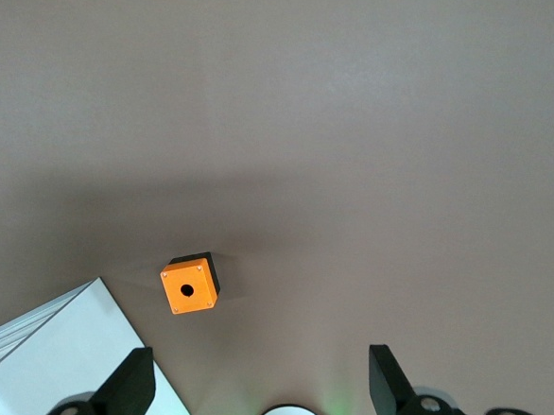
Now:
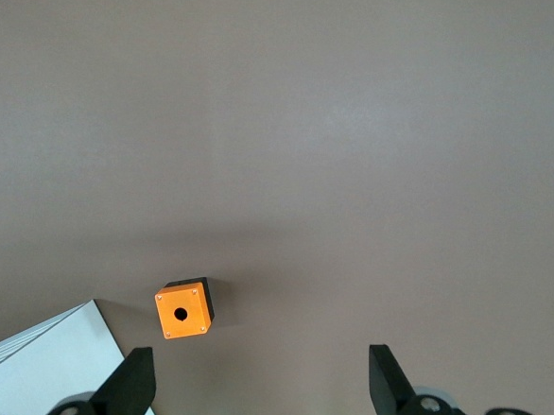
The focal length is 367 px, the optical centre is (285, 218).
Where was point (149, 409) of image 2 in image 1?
[163, 377]
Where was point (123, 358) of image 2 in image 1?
[134, 331]
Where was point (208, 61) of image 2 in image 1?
[199, 25]
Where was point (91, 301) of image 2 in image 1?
[97, 278]
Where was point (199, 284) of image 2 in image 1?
[204, 260]
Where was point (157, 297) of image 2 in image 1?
[162, 274]
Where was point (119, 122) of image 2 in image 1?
[109, 95]
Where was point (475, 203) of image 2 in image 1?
[482, 169]
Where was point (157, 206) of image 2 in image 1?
[156, 182]
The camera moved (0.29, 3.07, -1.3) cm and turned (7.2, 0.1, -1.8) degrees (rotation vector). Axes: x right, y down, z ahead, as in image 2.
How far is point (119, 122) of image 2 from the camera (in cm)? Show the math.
Same point in image 1: (109, 95)
Lens distortion: small
Without the rotation = (109, 95) rotated by (-7.2, -0.1, 1.8) degrees = (117, 139)
Shift in y = 139 − 122 = 17 px
Pixels from centre = 139 − 218 = -79 px
Depth = (focal length × move down − pixels from centre × move ahead) / shift = (367 × 3.07 − (-79) × (-1.3)) / 17 = (1126.69 − 102.7) / 17 = 1023.99 / 17 = 60.2 cm
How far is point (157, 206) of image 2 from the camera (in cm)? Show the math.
Same point in image 1: (156, 182)
Lens distortion: small
Without the rotation = (156, 182) rotated by (-7.2, -0.1, 1.8) degrees = (156, 224)
Shift in y = 224 − 206 = 18 px
Pixels from centre = 224 − 218 = 6 px
Depth = (focal length × move down − pixels from centre × move ahead) / shift = (367 × 3.07 − 6 × (-1.3)) / 18 = (1126.69 − (-7.8)) / 18 = 1134.49 / 18 = 63.0 cm
